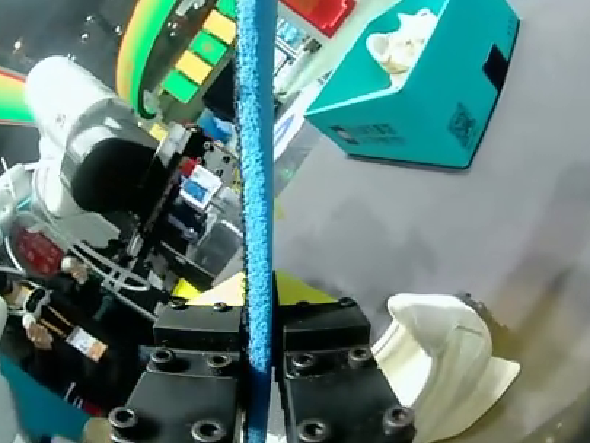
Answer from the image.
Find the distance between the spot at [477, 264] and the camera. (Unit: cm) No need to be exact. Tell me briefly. Roughly 27 centimeters from the viewpoint.
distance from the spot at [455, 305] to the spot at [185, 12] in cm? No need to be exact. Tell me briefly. Just about 849 centimeters.
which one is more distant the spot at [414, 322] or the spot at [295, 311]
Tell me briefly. The spot at [414, 322], by depth.
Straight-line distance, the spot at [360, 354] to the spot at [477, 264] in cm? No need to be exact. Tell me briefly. Close to 25 centimeters.
